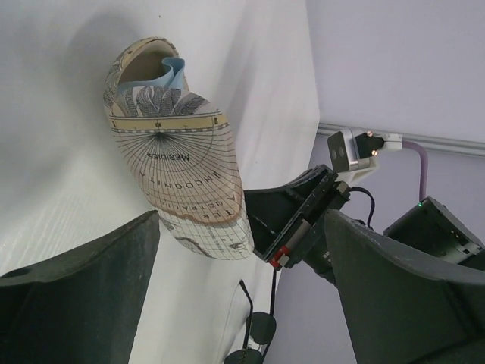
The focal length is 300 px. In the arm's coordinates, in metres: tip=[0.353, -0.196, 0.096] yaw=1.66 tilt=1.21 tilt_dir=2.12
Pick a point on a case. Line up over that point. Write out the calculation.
Case: at (182, 175)
Where the gripper would land: (107, 189)
Gap right in the picture: about 0.004 m
Gap up in the picture: about 0.017 m
Picture right, in the arm's axes = (cos(yaw), sin(yaw)) = (cos(1.66), sin(1.66)) = (-0.089, 0.996)
Picture up, in the arm's axes = (-sin(yaw), cos(yaw)) = (-0.996, -0.089)
Move = gap right * picture right + gap up * picture up = 0.004 * (-0.089, 0.996) + 0.017 * (-0.996, -0.089) = (-0.017, 0.002) m
New position = tip + move = (0.353, -0.196) + (-0.017, 0.002) = (0.336, -0.194) m
Distance to move = sqrt((-0.017)^2 + 0.002^2) = 0.017 m
Already lined up (within 0.02 m)? 0.017 < 0.02, so yes
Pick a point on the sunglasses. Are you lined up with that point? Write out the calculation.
Sunglasses: at (261, 330)
Where the gripper would land: (107, 189)
Gap right in the picture: about 0.212 m
Gap up in the picture: about -0.362 m
Picture right, in the arm's axes = (cos(yaw), sin(yaw)) = (cos(1.66), sin(1.66)) = (-0.089, 0.996)
Picture up, in the arm's axes = (-sin(yaw), cos(yaw)) = (-0.996, -0.089)
Move = gap right * picture right + gap up * picture up = 0.212 * (-0.089, 0.996) + (-0.362) * (-0.996, -0.089) = (0.342, 0.243) m
New position = tip + move = (0.353, -0.196) + (0.342, 0.243) = (0.695, 0.047) m
Distance to move = sqrt(0.342^2 + 0.243^2) = 0.420 m
Lined up (within 0.02 m)? 0.420 >= 0.02, so no
